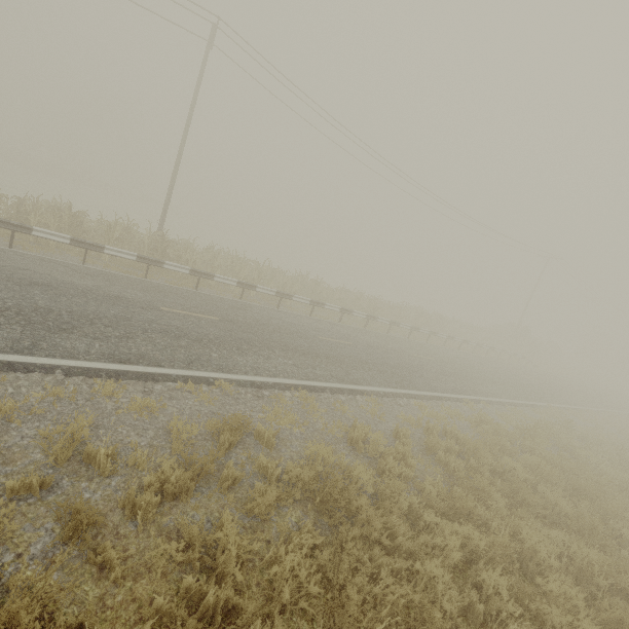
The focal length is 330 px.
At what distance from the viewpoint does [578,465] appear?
9682 millimetres

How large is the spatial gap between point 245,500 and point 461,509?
368 centimetres

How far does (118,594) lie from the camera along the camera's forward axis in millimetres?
3073

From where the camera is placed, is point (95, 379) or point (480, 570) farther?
point (95, 379)

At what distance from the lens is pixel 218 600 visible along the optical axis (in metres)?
3.14

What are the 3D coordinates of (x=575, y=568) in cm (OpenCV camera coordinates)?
(432, 423, 550)

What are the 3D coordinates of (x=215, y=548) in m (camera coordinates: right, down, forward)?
(-1.15, 2.71, 3.79)

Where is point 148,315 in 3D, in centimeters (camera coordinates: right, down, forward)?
(-449, 2, 884)

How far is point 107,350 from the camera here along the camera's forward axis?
649 centimetres

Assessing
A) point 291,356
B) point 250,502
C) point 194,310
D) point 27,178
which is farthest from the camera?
point 27,178

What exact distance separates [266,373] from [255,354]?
101 centimetres

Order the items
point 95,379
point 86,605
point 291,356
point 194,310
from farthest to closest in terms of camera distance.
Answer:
point 194,310
point 291,356
point 95,379
point 86,605

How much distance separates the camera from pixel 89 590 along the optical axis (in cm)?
301

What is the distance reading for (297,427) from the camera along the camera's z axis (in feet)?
22.1

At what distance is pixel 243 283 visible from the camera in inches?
578

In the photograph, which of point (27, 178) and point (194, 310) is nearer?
point (194, 310)

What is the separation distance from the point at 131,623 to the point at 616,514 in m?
10.4

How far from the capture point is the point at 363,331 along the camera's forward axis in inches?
705

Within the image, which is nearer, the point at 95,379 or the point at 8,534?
the point at 8,534

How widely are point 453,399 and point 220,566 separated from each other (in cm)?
1077

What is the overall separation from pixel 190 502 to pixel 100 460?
48.6 inches
